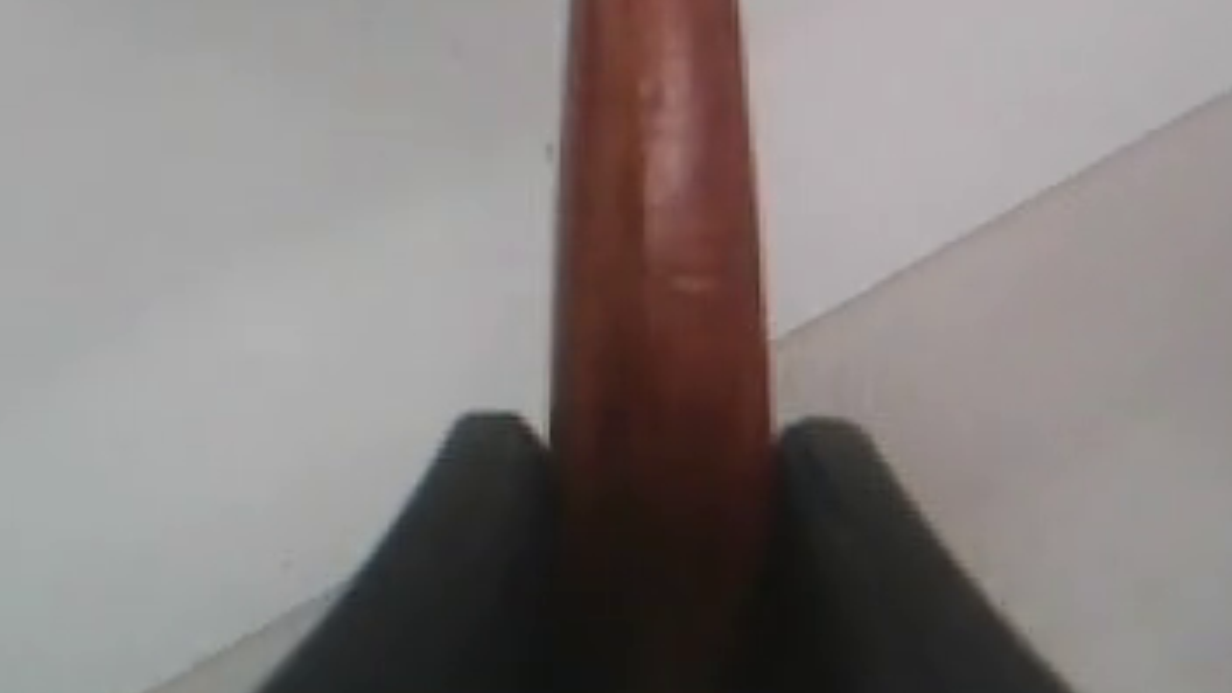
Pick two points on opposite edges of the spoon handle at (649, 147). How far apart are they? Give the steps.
True size ≈ 1.3 cm
Opposite edges: (561, 147), (750, 147)
Apparent size = 750 - 561 = 189 px
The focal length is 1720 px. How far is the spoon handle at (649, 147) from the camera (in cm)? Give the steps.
Depth = focal length × true size / apparent size = 1720 × 1.3 / 189 = 11.8 cm
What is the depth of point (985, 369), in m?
0.529
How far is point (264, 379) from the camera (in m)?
0.343
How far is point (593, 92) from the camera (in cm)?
11.3
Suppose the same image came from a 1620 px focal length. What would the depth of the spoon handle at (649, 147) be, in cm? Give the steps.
Depth = focal length × true size / apparent size = 1620 × 1.3 / 189 = 11.1 cm
